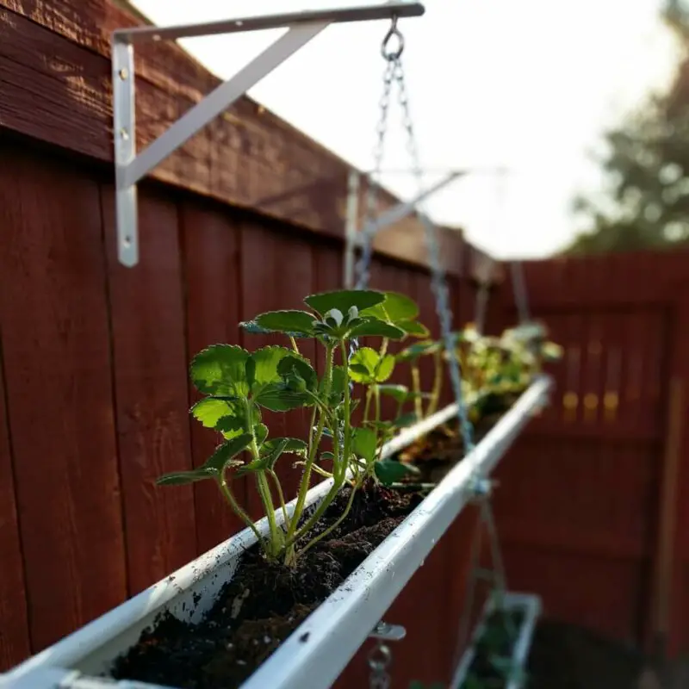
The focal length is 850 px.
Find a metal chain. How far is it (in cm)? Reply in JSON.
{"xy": [435, 266], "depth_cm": 80.3}
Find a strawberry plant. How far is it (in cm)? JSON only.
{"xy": [289, 391], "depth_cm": 57.3}
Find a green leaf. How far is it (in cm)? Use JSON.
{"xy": [209, 464], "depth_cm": 54.5}
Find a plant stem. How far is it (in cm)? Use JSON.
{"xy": [336, 469], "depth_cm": 62.6}
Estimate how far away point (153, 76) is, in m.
0.710
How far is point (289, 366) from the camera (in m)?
0.570
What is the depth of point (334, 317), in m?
0.558
